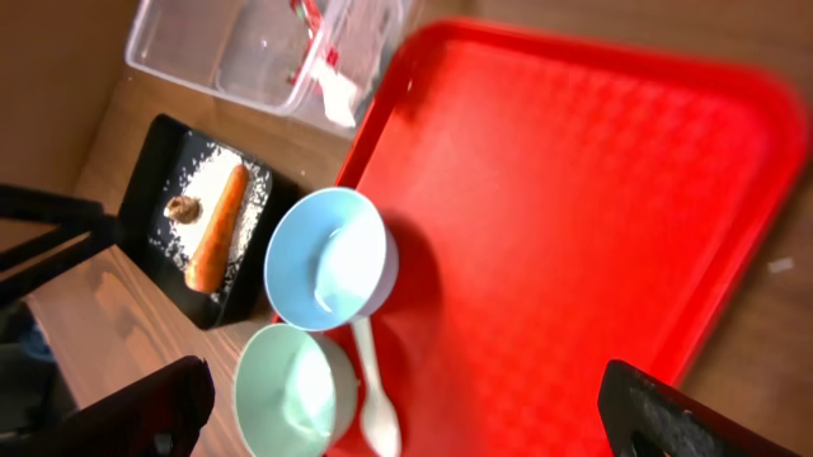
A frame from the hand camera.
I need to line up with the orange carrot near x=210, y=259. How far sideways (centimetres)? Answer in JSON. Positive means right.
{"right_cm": -21.2}

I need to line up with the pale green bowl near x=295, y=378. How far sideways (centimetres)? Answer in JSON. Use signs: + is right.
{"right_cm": -10.4}

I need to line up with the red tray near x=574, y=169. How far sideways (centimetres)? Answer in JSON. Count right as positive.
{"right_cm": 12.2}

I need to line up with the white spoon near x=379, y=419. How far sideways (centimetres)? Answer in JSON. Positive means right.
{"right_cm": -2.0}

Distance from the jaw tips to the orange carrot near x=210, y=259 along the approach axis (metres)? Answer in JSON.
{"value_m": 0.319}

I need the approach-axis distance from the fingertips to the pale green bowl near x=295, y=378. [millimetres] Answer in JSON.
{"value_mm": 225}

